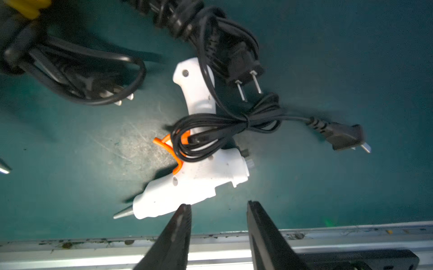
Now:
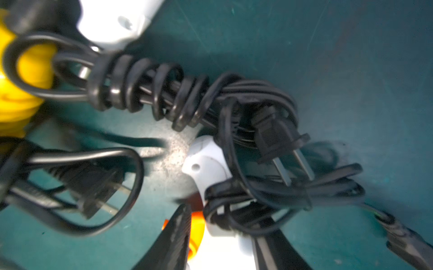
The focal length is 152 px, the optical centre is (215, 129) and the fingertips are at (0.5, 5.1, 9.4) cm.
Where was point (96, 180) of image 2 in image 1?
[101, 75]
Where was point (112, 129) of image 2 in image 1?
[116, 40]
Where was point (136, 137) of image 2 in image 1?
[137, 51]
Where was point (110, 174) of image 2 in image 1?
[113, 74]
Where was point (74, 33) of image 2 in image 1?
out of view
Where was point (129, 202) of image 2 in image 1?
[131, 87]
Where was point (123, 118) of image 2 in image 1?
[128, 31]
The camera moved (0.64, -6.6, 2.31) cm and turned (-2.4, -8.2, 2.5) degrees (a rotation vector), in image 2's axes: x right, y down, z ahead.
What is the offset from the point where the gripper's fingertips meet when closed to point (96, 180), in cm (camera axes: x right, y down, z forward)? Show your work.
In image 1: (101, 75)
Lens distortion: small
Without the rotation = (101, 75) rotated by (2.4, 8.2, -2.5) degrees = (128, 77)
Parallax in y = 77 - 180 = -103 px
Pixels from centre = 77 - 129 = -52 px
Depth = (focal length * move down - pixels from centre * move ahead) / parallax = (152 * (-6.6) - (-52) * 2.31) / (-103) = (-1003.2 - (-120.12)) / (-103) = -883.08 / (-103) = 8.6 cm
Right of the camera ~ -6.7 cm
Down from the camera ~ 2.7 cm
From the fingertips = (right, down, depth) - fingertips = (-6.7, 2.7, 8.6) - (0.5, 5.1, 9.4) = (-7.2, -2.4, -0.8) cm
Is that point where the fingertips would close? no
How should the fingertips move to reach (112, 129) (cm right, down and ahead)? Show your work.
In image 1: (116, 40)
Lens distortion: small, but non-square pixels can throw off triangulation
Depth ~ 10.0 cm
Right of the camera = (x - centre x) * depth / focal length = (112 - 215) * 10.0 / 152 = -6.8 cm
Down from the camera = (y - centre y) * depth / focal length = (129 - 129) * 10.0 / 152 = 0.0 cm
From the fingertips = (right, down, depth) - fingertips = (-6.8, 0.0, 10.0) - (0.5, 5.1, 9.4) = (-7.3, -5.1, 0.6) cm
Is that point where the fingertips would close? no
